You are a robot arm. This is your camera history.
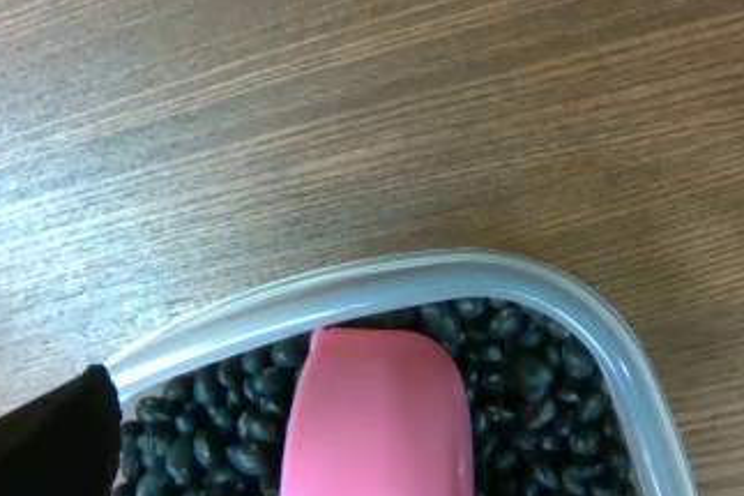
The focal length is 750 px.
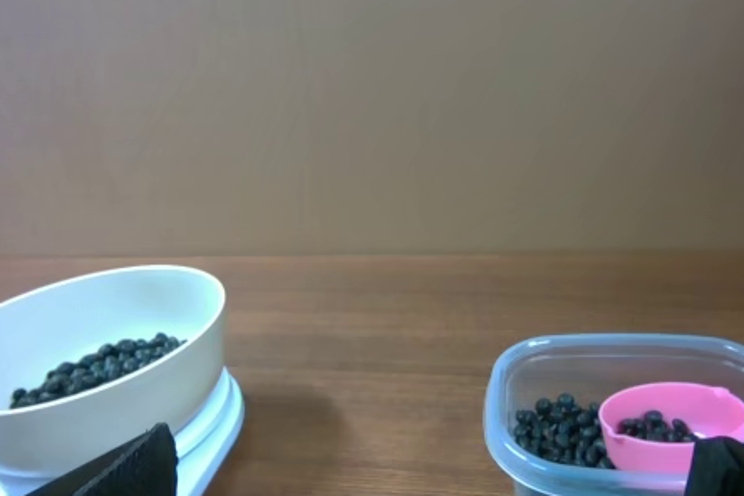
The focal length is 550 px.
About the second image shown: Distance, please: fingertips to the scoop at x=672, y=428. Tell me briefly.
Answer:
257 mm in a straight line.
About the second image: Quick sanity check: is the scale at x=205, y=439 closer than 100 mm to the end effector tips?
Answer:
no
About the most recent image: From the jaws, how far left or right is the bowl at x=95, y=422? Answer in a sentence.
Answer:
It comes to 175 mm to the left.
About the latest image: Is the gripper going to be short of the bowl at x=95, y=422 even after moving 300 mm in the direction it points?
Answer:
no
